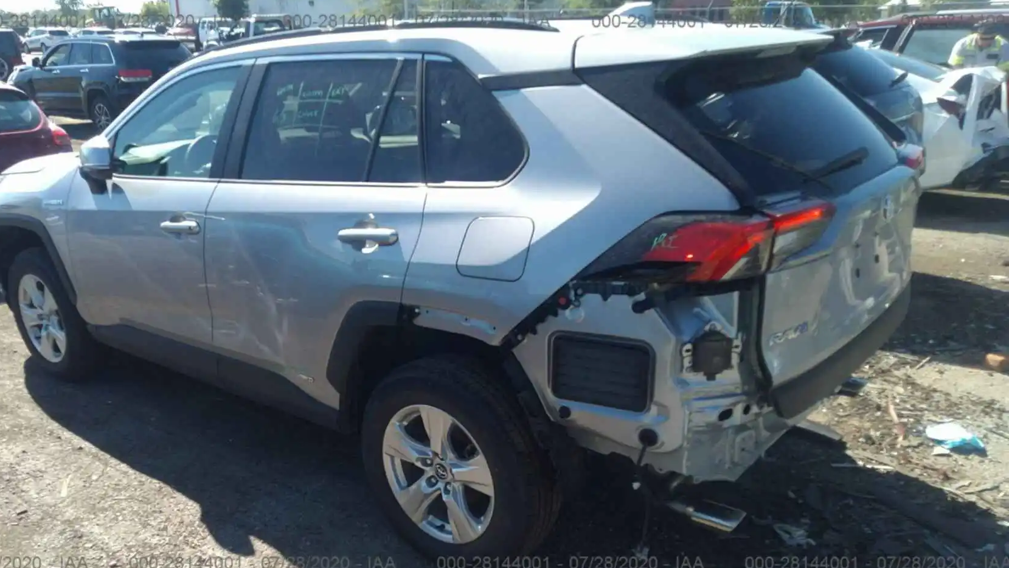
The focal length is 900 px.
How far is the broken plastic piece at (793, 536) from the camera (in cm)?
363.9
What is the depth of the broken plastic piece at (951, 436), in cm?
437.1
